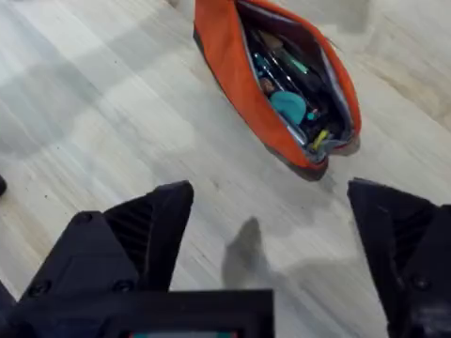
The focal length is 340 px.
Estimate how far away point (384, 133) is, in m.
0.371
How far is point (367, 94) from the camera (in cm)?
38.2
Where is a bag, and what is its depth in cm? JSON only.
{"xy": [278, 80], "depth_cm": 35.8}
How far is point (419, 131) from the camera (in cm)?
36.8
